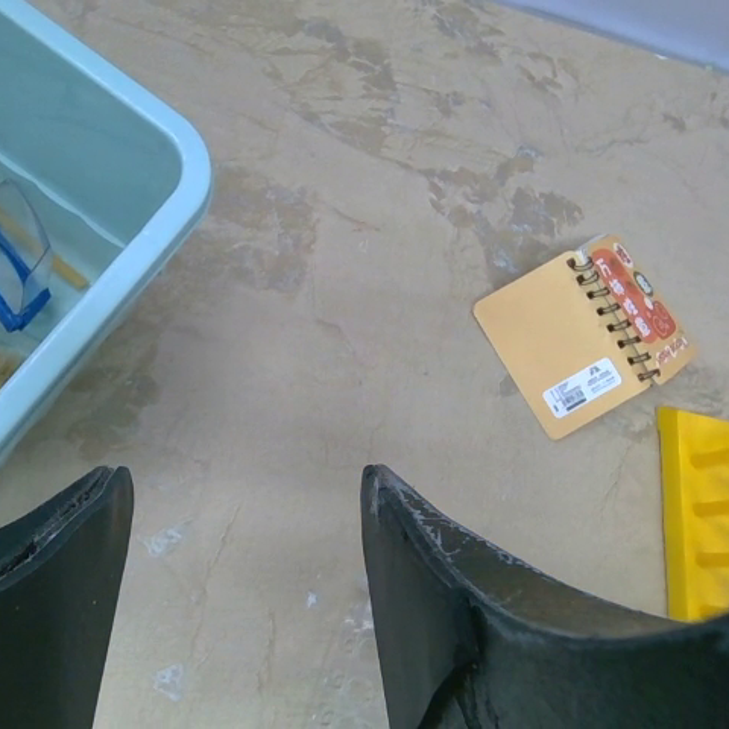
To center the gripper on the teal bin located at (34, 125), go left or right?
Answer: left
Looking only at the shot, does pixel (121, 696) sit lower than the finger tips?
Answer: yes
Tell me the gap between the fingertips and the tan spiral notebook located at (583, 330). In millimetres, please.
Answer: about 355 mm
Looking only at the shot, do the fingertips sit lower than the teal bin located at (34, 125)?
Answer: yes
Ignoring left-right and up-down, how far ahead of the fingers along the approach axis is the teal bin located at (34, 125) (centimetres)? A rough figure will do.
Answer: about 21 cm
